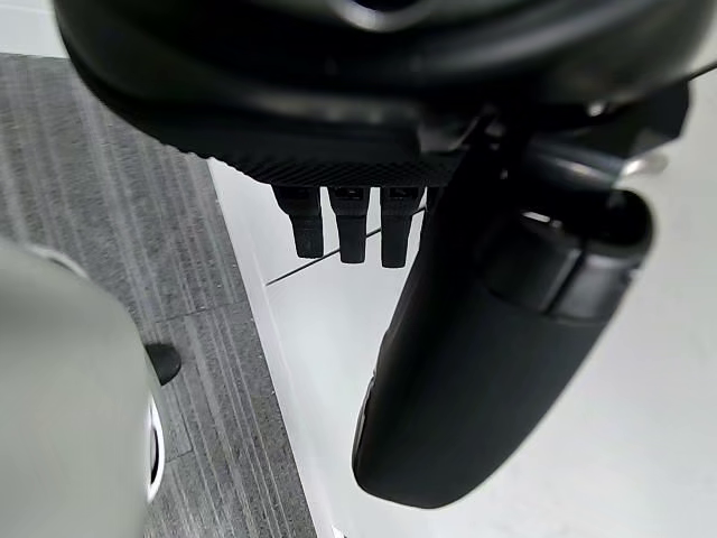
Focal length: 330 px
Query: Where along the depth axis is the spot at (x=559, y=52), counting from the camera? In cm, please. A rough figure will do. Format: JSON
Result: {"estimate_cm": 4}
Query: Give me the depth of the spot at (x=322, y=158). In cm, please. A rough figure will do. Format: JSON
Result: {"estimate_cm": 6}
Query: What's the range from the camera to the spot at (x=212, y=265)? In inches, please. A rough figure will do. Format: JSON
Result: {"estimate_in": 24}
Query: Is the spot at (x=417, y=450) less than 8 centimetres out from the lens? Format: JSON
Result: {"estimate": true}
